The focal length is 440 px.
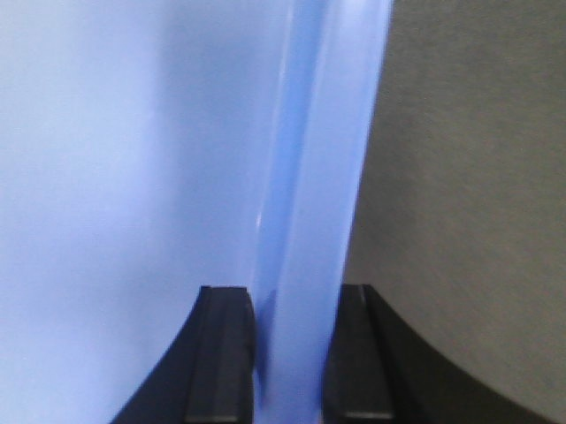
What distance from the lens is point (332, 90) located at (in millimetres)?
99

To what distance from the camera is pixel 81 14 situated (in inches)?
6.14

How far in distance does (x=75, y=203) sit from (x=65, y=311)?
0.146ft

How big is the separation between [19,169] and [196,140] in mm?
65

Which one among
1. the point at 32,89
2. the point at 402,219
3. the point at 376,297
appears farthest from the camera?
the point at 402,219

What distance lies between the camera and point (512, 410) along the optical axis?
0.208 ft

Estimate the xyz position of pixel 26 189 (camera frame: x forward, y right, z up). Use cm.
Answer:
(16.4, -9.5, 0.3)

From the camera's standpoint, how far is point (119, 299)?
177mm

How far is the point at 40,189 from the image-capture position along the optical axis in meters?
0.17

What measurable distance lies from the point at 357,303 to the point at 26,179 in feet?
0.43

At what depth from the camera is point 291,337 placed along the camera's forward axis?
9.4 cm

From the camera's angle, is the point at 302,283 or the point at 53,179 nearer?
the point at 302,283

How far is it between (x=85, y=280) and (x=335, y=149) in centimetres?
12.4

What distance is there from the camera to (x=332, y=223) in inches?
3.98

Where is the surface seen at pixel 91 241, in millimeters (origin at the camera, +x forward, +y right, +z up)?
(171, -74, -17)

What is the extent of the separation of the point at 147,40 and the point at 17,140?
60mm

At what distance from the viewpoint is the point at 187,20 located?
16.0cm

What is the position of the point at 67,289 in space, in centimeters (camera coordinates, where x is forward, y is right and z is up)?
(17.4, -8.5, -3.6)

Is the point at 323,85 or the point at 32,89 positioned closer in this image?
the point at 323,85

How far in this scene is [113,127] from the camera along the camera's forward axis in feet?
0.54

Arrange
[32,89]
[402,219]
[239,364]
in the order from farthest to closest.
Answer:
[402,219], [32,89], [239,364]

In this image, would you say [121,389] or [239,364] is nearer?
[239,364]

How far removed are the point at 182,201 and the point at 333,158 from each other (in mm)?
88
